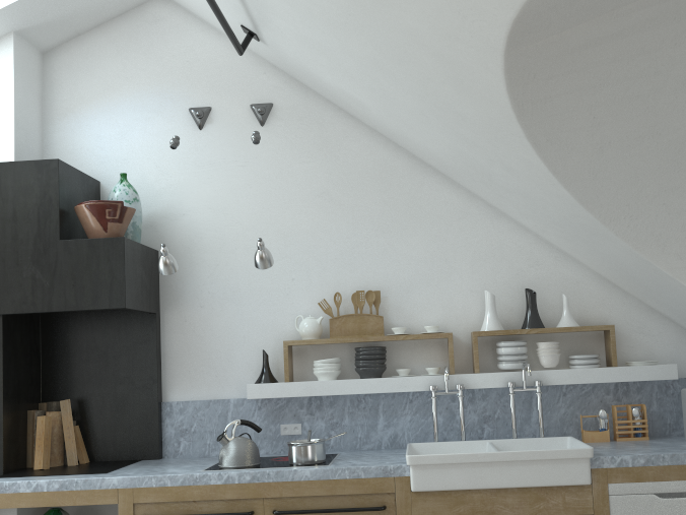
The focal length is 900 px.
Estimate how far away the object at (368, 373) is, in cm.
582.4
